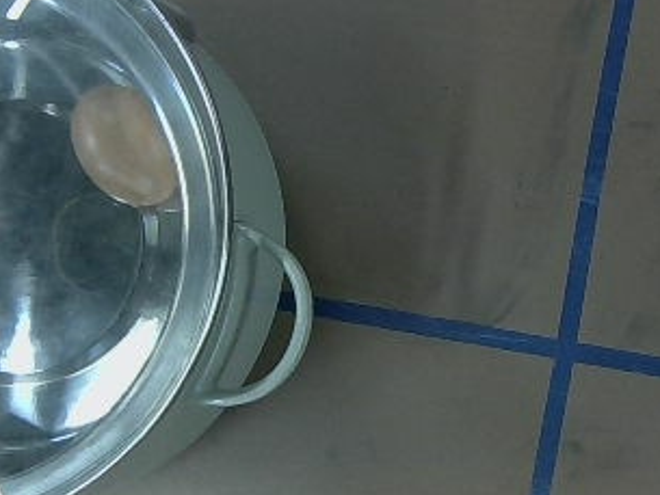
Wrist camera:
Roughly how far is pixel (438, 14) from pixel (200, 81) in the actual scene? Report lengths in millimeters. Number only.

174

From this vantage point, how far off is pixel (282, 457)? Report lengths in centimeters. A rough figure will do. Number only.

52

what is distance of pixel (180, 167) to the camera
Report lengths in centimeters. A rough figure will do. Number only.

39

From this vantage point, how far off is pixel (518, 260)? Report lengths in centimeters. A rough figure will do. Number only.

50

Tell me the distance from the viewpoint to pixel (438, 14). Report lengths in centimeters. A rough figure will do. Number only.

51

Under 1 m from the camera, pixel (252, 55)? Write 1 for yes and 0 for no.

1

